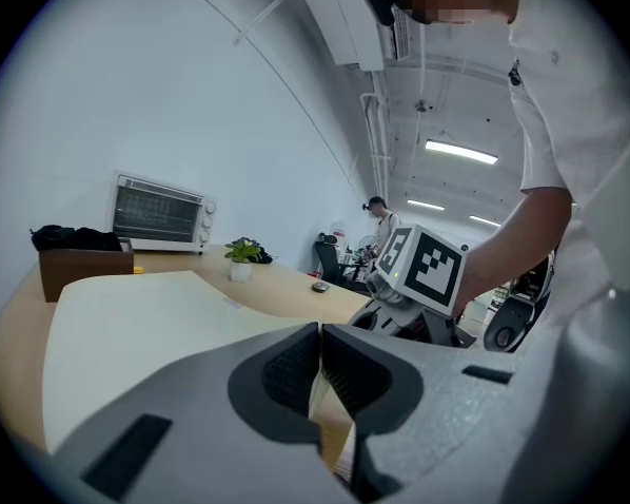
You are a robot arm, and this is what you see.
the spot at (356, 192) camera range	127.6 inches
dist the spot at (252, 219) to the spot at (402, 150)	160.2 inches
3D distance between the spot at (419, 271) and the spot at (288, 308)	14.3 inches
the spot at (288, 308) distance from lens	16.4 inches
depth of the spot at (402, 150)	126.8 inches
